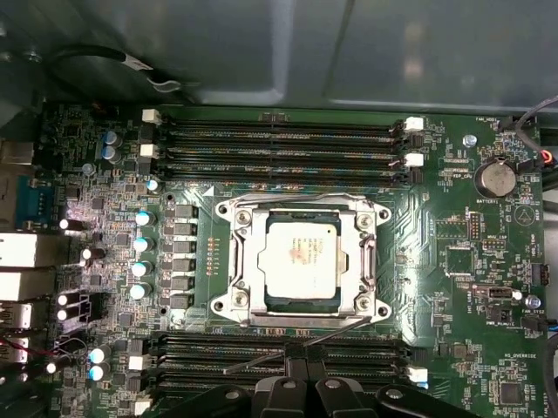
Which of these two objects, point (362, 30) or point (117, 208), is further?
point (117, 208)

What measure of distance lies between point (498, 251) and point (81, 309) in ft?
0.79

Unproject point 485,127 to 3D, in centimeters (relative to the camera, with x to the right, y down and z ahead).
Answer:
(12.5, -5.3, 20.8)

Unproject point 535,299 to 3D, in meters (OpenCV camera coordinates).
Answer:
(0.148, 0.049, 0.196)

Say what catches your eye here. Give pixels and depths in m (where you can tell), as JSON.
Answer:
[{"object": "thin wire lever", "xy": [265, 359]}, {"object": "motherboard", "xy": [471, 288], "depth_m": 0.199}, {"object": "cpu cover", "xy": [241, 264], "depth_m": 0.195}]

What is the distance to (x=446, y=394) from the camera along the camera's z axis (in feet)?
0.64

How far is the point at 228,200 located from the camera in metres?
0.20

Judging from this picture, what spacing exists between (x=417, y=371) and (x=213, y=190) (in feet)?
0.49

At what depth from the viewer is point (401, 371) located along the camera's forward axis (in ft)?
0.61

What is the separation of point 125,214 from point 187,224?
0.04 metres

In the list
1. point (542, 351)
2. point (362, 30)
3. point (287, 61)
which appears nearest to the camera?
point (362, 30)

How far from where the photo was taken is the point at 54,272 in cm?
19.7

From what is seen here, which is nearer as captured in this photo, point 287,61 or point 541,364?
point 287,61

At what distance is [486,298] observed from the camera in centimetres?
19.7

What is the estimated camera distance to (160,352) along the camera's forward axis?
0.19 m

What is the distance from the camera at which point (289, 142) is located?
202 mm

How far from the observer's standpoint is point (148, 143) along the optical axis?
19.3 cm

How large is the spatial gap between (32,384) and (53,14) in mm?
192
